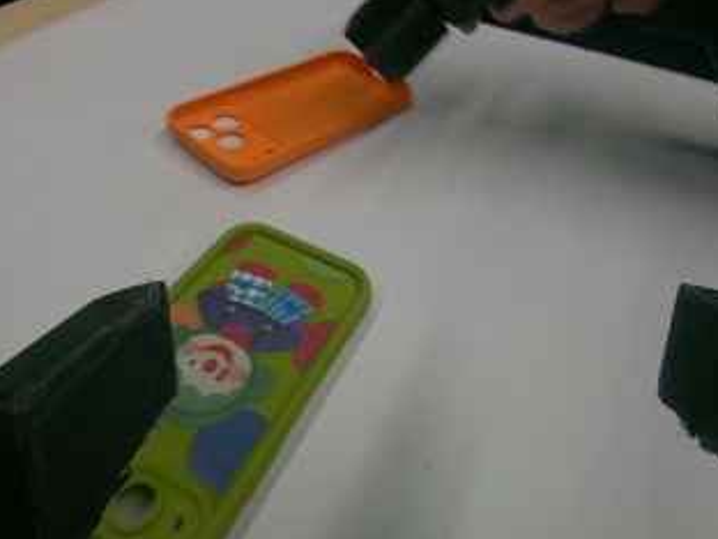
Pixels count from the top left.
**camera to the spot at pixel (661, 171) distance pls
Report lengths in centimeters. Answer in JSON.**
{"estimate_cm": 31.9}

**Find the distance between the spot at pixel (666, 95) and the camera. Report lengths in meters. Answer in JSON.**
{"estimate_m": 0.386}

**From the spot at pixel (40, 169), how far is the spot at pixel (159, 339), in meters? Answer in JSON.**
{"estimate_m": 0.245}

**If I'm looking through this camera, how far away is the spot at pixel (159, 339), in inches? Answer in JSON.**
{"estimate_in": 3.2}

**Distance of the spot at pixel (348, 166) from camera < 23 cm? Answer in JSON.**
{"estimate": false}

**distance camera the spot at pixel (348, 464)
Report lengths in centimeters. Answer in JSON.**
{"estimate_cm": 18.2}

